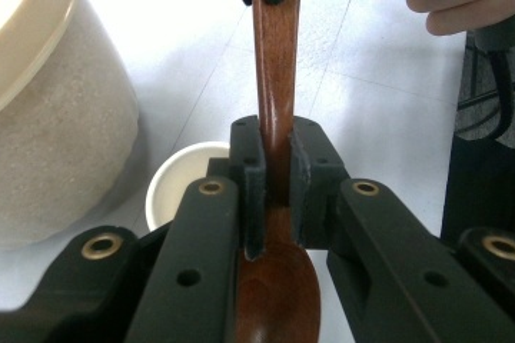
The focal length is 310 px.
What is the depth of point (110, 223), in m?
0.223
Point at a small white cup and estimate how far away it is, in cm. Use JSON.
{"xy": [183, 167], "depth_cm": 16.8}
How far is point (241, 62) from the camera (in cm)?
27.4
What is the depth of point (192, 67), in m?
0.274
